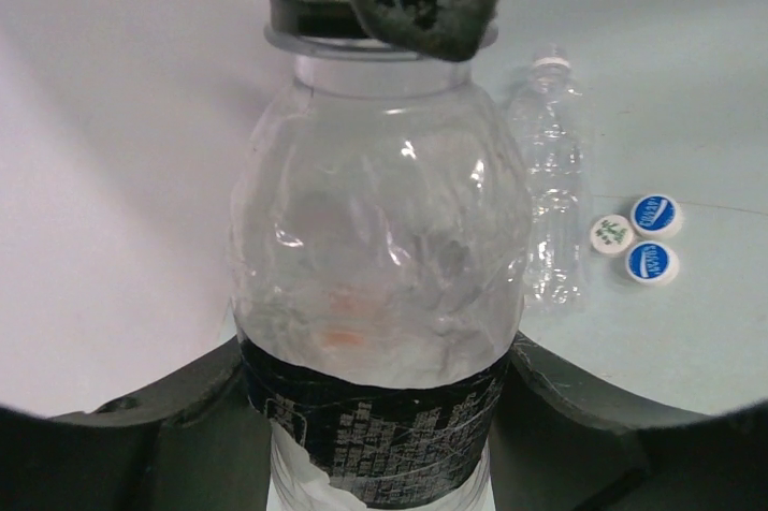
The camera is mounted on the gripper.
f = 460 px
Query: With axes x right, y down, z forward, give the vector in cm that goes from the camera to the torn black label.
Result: 0.0, 3.3, 8.3
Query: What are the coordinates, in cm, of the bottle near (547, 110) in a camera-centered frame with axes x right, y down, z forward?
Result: 13.2, -12.8, 39.7
